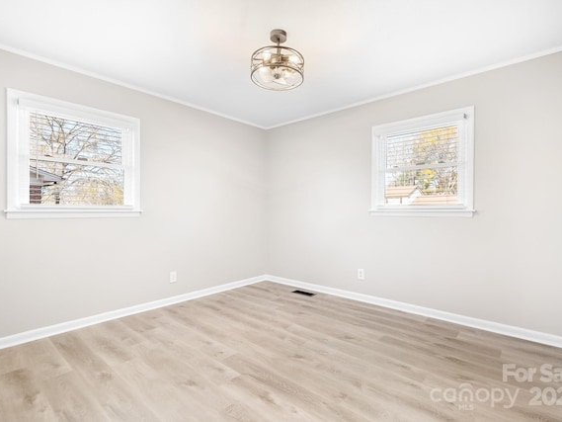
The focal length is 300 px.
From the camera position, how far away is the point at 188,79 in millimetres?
3372

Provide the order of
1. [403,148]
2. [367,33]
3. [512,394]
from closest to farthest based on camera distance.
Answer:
[512,394] < [367,33] < [403,148]

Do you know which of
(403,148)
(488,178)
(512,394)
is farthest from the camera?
(403,148)

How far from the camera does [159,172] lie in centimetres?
382

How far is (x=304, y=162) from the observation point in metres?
4.68

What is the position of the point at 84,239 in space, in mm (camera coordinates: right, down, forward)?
(-2055, 300, 3209)

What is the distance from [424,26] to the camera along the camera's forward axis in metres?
2.35

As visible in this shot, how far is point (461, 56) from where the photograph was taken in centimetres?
280

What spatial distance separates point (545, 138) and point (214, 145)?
3.83 meters

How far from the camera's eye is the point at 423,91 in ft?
11.3

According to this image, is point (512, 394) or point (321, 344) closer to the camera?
point (512, 394)

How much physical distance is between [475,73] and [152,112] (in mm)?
3662

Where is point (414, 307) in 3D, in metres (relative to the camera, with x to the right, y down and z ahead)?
(1.57, 1.14, 3.50)

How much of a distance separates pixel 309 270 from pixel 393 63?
295cm

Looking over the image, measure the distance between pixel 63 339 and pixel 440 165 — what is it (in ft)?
13.8

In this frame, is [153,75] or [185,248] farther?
[185,248]

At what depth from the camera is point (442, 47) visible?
265cm

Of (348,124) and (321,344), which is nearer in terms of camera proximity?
(321,344)

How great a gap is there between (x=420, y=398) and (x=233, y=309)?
2.28 m

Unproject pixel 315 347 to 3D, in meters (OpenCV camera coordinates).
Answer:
(0.31, 1.21, 2.66)

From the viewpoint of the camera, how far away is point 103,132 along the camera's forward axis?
11.1 ft

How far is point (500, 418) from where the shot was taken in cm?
173

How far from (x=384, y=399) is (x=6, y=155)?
12.0 feet
